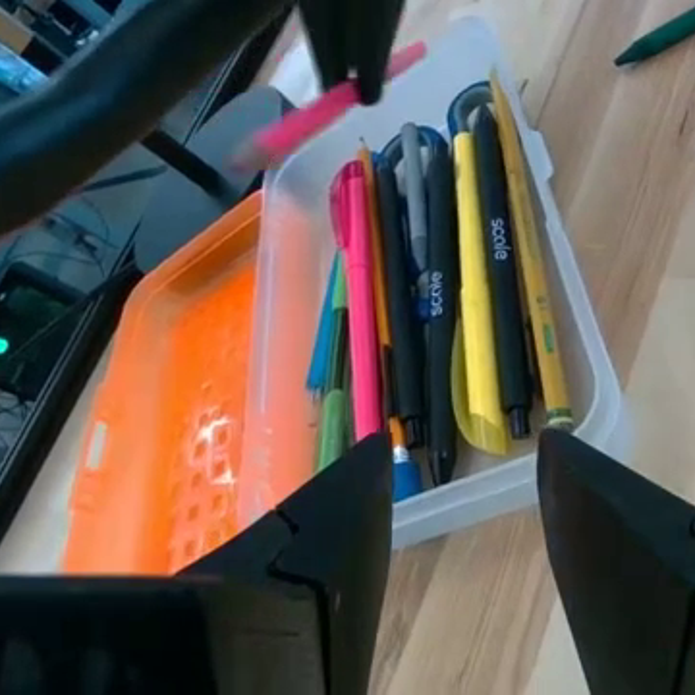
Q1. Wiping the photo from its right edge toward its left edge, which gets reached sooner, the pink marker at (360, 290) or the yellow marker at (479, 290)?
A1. The yellow marker

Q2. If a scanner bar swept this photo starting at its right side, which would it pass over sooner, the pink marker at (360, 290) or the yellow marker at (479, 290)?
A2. The yellow marker

